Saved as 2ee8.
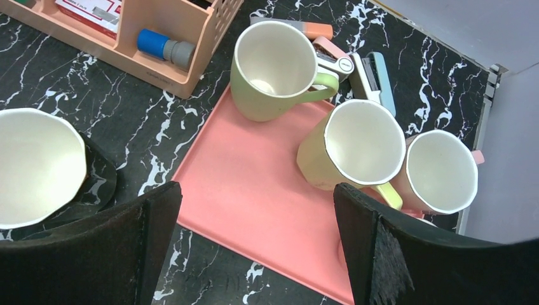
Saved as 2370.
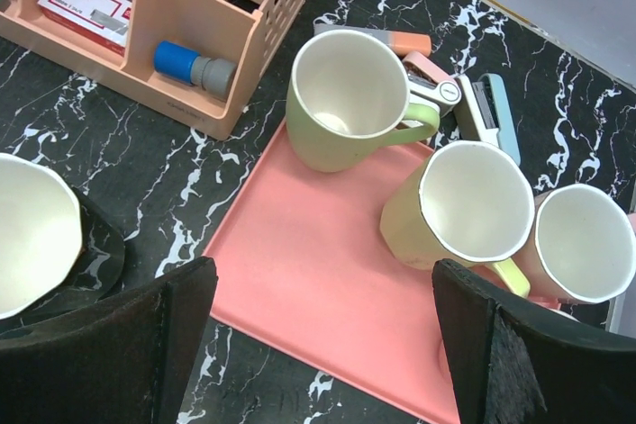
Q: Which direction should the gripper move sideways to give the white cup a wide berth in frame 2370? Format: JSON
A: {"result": "right"}
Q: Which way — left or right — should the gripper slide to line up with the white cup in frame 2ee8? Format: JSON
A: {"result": "left"}
